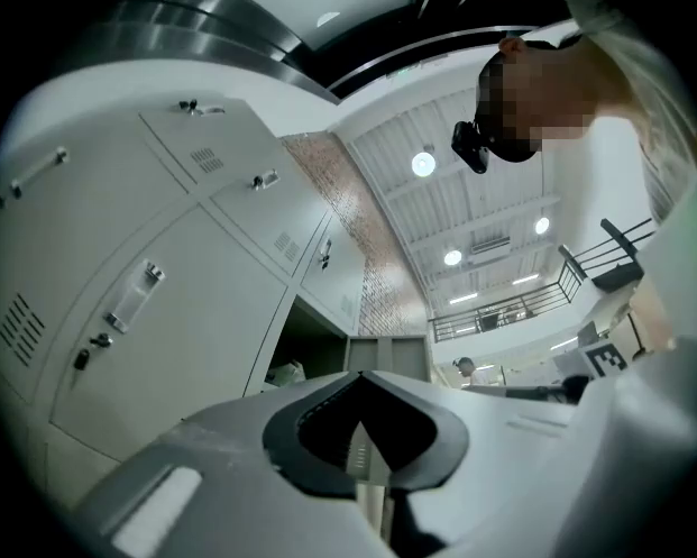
How much distance separates the camera from the spot at x=494, y=261?
1. 1.79 meters 2. 4.02 meters 3. 6.01 meters 4. 2.68 meters

2.

Which is farther from the spot the photo was taken from, the spot at x=346, y=342 or the spot at x=445, y=243?
1. the spot at x=445, y=243 2. the spot at x=346, y=342

1.

What is the depth value of the spot at x=431, y=174?
1. 11.02 meters 2. 5.87 meters 3. 3.13 meters 4. 1.67 meters

3.

